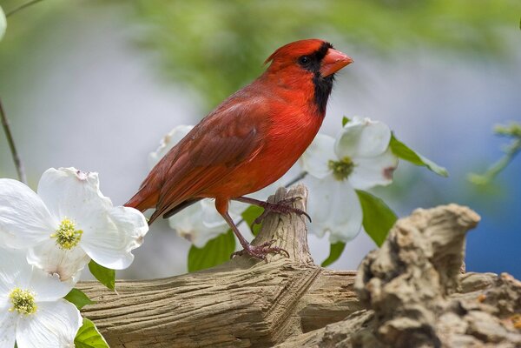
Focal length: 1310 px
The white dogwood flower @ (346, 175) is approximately 81 mm in width.
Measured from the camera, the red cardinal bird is 864 mm away.
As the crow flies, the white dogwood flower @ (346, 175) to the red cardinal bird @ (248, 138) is 71 mm.
